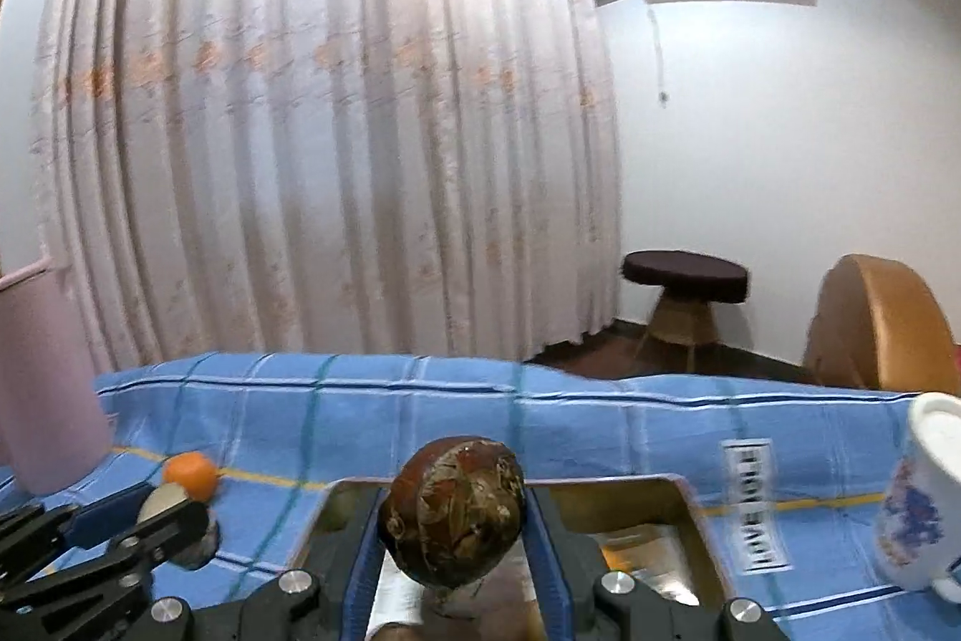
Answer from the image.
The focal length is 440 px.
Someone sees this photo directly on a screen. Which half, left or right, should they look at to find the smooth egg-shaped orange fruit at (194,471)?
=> left
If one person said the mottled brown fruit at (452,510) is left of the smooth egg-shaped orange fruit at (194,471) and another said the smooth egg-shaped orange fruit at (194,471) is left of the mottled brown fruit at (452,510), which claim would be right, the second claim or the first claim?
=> the second claim
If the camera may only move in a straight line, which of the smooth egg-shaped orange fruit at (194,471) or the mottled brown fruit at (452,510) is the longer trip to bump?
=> the smooth egg-shaped orange fruit
